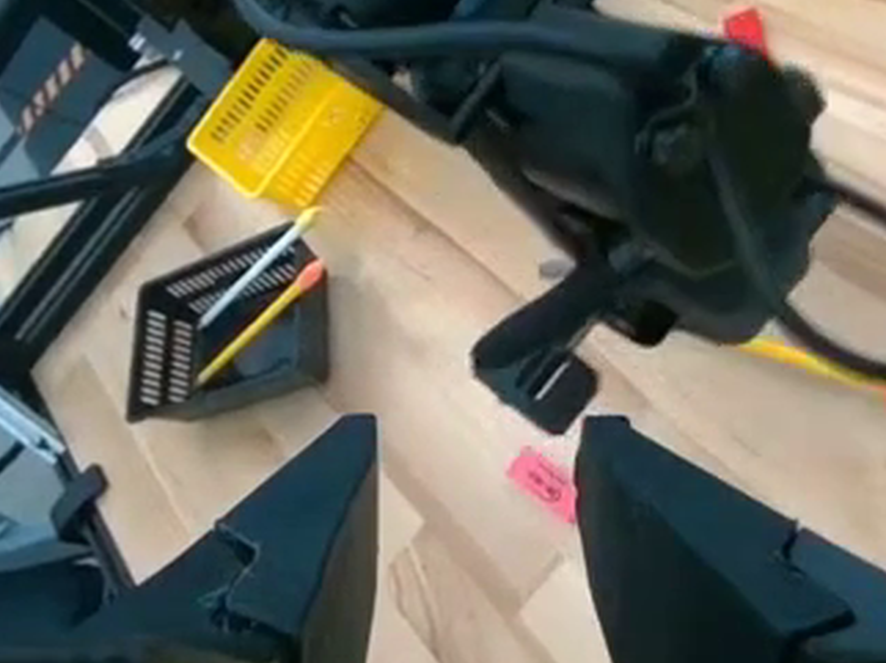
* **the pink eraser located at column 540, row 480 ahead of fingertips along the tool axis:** 33.5 cm.
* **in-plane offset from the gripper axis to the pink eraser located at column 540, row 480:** 6.6 cm to the right / 21.4 cm down.
